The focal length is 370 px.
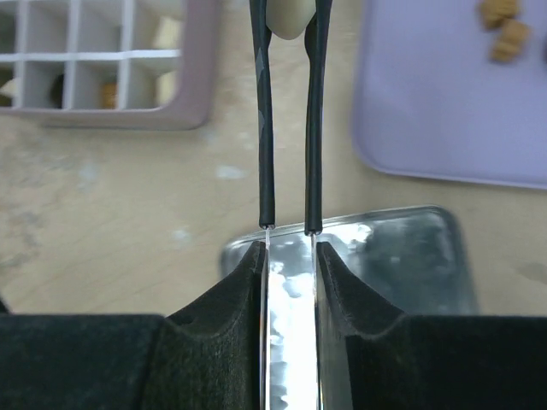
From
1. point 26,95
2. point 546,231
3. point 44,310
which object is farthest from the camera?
point 44,310

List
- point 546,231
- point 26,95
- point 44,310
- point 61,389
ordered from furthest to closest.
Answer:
point 44,310
point 26,95
point 546,231
point 61,389

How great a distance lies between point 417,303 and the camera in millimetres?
267

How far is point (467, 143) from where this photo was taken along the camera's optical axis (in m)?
0.26

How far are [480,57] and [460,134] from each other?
0.190 ft

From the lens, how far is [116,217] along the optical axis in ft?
1.11

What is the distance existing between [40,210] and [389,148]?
31.9 centimetres

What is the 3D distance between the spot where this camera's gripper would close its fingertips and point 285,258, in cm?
14.6

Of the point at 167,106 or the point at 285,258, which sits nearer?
the point at 167,106

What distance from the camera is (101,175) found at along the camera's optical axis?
1.122 ft

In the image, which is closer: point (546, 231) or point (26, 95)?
point (546, 231)

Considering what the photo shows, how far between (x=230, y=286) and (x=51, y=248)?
32.3cm

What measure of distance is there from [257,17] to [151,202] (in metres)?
0.22

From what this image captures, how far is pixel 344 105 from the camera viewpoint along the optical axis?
288mm

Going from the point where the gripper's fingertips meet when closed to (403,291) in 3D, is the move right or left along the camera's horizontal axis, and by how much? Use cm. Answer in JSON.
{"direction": "right", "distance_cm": 8.9}

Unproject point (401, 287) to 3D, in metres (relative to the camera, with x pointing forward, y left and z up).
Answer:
(0.270, -0.095, -0.061)

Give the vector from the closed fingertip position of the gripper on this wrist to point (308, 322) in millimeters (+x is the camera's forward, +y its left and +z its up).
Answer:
(137, -20, -74)

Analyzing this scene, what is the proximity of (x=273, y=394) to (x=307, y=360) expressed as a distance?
39 millimetres

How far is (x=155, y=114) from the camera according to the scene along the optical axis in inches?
10.98

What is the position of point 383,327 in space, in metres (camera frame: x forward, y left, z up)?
(0.067, -0.020, -0.023)

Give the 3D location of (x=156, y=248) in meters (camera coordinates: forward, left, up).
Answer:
(0.327, 0.100, -0.038)

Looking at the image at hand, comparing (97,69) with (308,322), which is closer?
(308,322)

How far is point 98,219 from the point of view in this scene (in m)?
0.34

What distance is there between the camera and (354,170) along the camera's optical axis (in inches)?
11.23

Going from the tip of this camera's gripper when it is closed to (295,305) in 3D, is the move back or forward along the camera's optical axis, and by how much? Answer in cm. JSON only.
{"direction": "forward", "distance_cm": 14.1}

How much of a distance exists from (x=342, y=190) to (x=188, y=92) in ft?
0.45

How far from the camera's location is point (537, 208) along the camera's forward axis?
252 mm
